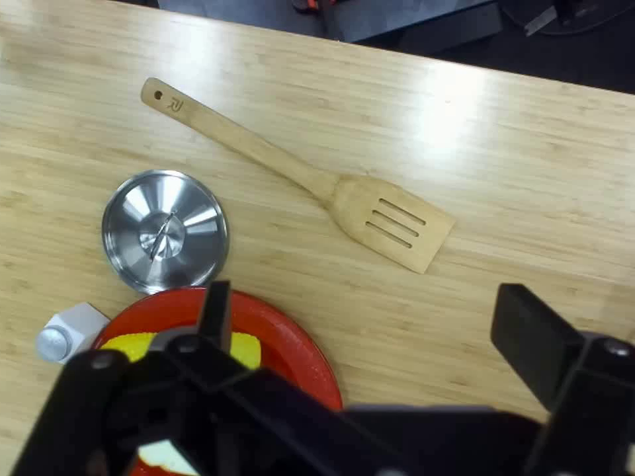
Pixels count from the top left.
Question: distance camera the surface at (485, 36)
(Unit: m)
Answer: Looks like 1.195 meters.

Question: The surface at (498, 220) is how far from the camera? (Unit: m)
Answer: The surface at (498, 220) sits about 0.439 meters away.

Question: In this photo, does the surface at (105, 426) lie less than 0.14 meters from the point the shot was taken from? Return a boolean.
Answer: True

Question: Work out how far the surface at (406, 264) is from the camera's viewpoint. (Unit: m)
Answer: That's 0.442 meters.

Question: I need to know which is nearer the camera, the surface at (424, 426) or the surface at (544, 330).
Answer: I'd say the surface at (424, 426).

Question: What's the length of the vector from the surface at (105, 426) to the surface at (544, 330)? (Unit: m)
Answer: Roughly 0.113 meters.

